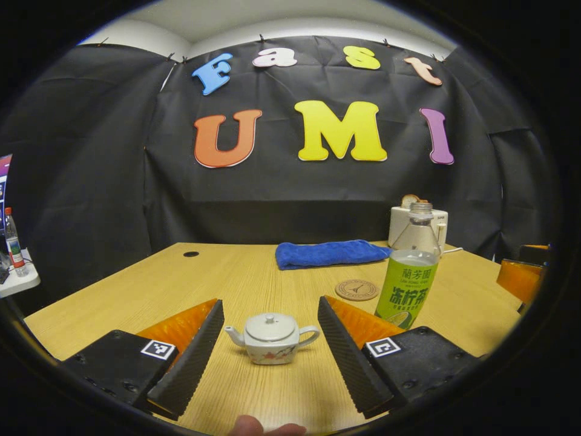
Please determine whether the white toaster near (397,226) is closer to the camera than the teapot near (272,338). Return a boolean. false
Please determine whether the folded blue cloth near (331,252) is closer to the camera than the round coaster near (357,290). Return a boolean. false
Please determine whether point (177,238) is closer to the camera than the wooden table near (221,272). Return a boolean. false
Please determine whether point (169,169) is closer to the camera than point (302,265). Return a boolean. false
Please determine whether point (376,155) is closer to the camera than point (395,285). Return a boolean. false
